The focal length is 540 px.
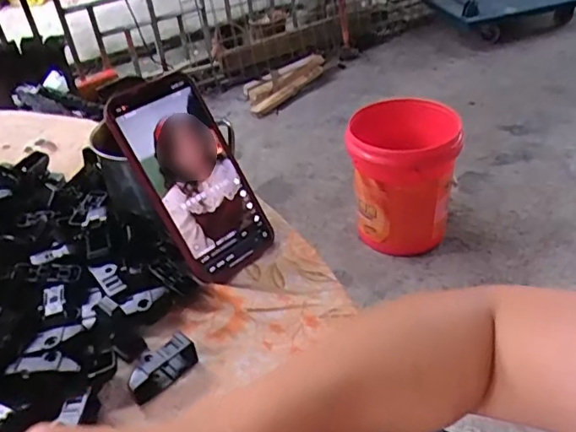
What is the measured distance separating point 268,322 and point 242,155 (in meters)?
1.056

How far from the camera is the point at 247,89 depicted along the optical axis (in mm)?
1489

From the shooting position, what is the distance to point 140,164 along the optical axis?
390 mm

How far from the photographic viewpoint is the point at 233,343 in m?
0.379

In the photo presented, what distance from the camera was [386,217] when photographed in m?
1.257

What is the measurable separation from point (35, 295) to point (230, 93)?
119.4 cm

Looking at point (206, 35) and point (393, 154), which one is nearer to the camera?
point (393, 154)

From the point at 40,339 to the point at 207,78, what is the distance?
51.58 inches

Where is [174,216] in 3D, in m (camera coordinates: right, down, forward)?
(-0.084, 0.000, 0.399)

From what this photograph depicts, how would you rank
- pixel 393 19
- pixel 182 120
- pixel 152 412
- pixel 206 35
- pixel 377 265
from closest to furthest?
1. pixel 152 412
2. pixel 182 120
3. pixel 393 19
4. pixel 377 265
5. pixel 206 35

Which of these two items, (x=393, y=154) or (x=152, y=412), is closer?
(x=152, y=412)

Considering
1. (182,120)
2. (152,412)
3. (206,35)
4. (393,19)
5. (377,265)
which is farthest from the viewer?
(206,35)

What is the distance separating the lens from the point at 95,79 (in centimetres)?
158.6

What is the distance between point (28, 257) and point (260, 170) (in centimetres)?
99.2

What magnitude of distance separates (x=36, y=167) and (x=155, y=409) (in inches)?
10.91

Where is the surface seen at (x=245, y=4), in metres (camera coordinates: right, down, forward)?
(-0.110, -0.544, 1.380)

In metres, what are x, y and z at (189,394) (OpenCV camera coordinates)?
(-0.064, 0.117, 0.351)

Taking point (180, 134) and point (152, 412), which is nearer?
point (152, 412)

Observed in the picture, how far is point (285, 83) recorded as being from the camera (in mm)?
1457

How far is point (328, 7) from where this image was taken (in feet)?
3.934

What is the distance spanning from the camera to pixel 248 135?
4.737 feet

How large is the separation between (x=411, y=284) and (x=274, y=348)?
39.44 inches

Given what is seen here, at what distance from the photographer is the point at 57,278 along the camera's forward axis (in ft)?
1.272
